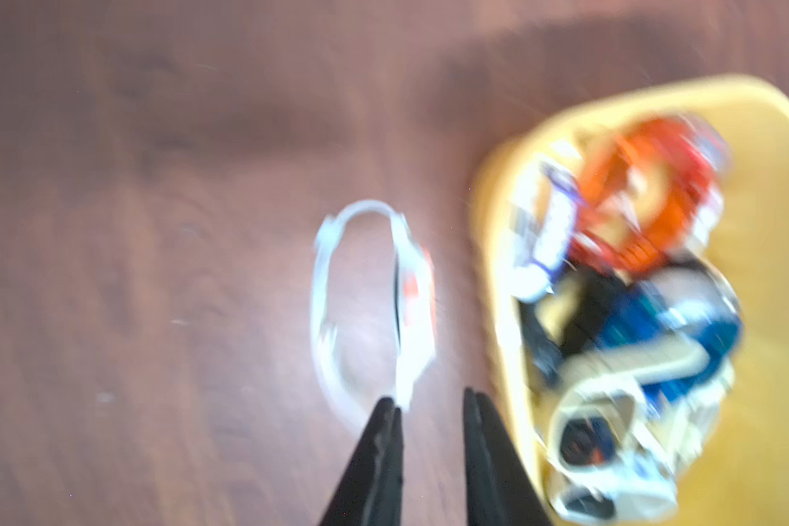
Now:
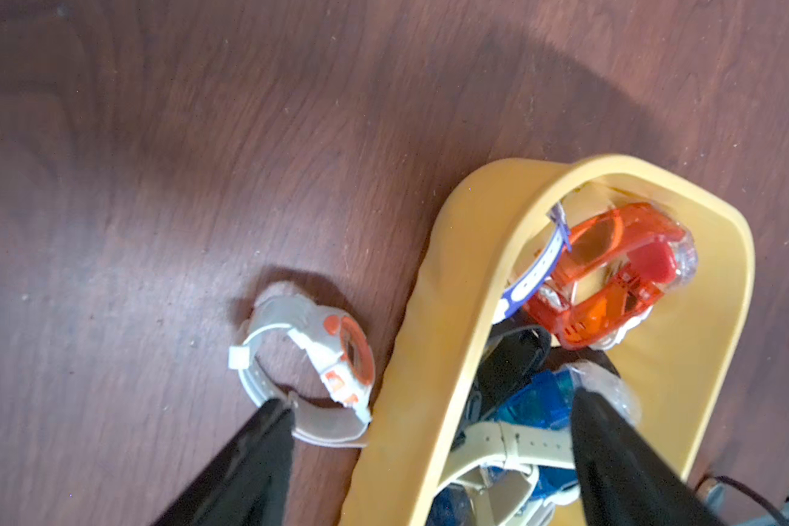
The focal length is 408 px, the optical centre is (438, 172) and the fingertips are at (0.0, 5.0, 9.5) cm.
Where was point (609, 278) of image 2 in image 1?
[668, 182]
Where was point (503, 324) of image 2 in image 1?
[555, 276]
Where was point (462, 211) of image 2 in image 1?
[473, 209]
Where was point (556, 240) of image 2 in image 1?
[554, 198]
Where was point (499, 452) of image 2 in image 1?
[591, 378]
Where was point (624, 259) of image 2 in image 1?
[665, 165]
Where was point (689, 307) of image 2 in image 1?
[758, 175]
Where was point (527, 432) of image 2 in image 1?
[616, 354]
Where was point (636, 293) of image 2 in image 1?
[692, 188]
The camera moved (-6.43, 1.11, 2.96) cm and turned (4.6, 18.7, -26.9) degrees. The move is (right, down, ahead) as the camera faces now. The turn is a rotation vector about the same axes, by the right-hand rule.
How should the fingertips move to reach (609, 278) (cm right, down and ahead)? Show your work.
Match in image 1: (668, 182)
Lens distortion: small
With the camera's turn undone = (668, 182) rotated by (-4.6, -18.7, 26.9) degrees = (488, 276)
Disparity in x = 488 − 609 = -121 px
Pixels from centre = 488 − 438 = 50 px
Depth = (focal length × move right − pixels from centre × move ahead) / disparity = (408 × (-6.43) − 50 × 2.96) / (-121) = (-2623.44 − 148) / (-121) = -2771.44 / (-121) = 22.9 cm
Right of the camera ≈ 9.6 cm
Down from the camera ≈ 5.6 cm
Offset = (right, down, depth) − fingertips = (9.6, 5.6, 22.9) − (0.0, 5.0, 9.5) = (9.6, 0.6, 13.4) cm
Is that point where the fingertips would close? no
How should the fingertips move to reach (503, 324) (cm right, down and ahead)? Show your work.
Match in image 1: (555, 276)
Lens distortion: small
With the camera's turn undone = (555, 276) rotated by (-4.6, -18.7, 26.9) degrees = (357, 320)
Disparity in x = 357 − 503 = -146 px
Pixels from centre = 357 − 438 = -81 px
Depth = (focal length × move right − pixels from centre × move ahead) / disparity = (408 × (-6.43) − (-81) × 2.96) / (-146) = (-2623.44 − (-239.76)) / (-146) = -2383.68 / (-146) = 16.3 cm
Right of the camera ≈ 2.6 cm
Down from the camera ≈ 5.7 cm
Offset = (right, down, depth) − fingertips = (2.6, 5.7, 16.3) − (0.0, 5.0, 9.5) = (2.6, 0.7, 6.8) cm
Is that point where the fingertips would close? no
